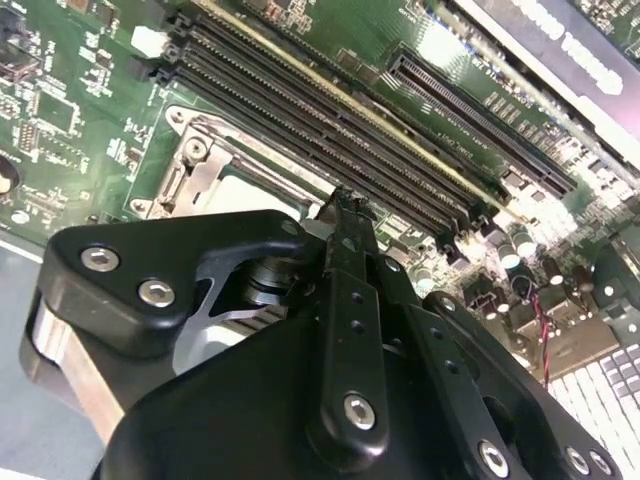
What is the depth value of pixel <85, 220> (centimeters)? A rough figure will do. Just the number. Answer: 20
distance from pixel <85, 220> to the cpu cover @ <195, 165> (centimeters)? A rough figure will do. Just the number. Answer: 8
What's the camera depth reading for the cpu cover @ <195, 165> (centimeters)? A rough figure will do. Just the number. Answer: 17
